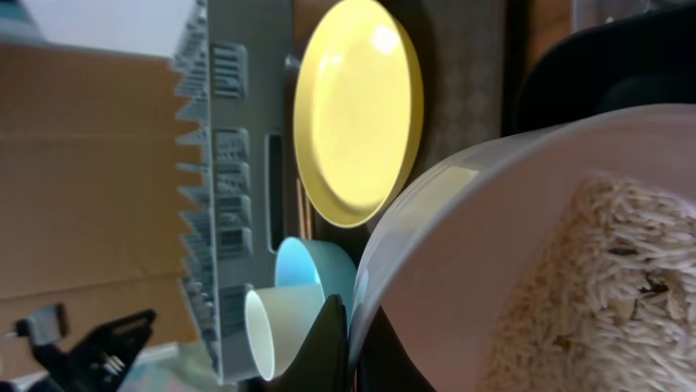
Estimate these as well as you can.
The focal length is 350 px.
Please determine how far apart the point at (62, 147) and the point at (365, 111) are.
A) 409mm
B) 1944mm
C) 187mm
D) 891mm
D
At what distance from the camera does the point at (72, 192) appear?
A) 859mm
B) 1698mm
A
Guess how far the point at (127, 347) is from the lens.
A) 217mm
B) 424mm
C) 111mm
B
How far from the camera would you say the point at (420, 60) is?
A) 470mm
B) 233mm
B
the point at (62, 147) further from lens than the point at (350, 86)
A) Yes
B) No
A
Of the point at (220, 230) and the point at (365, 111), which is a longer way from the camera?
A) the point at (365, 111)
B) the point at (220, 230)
B
